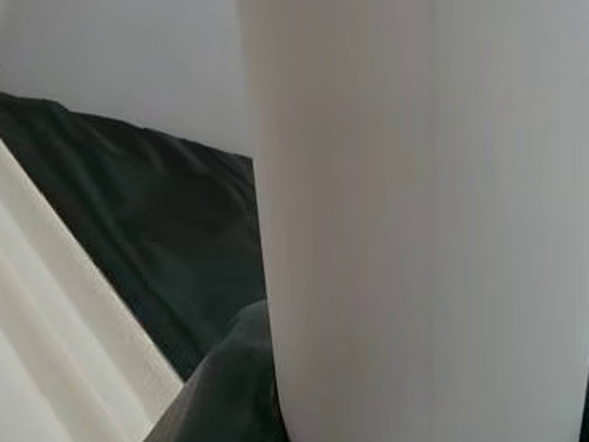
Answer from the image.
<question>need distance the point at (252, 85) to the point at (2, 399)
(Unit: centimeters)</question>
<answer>32.8 centimeters</answer>
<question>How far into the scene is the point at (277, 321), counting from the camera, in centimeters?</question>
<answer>6.4 centimeters</answer>
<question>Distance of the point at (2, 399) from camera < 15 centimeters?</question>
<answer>no</answer>
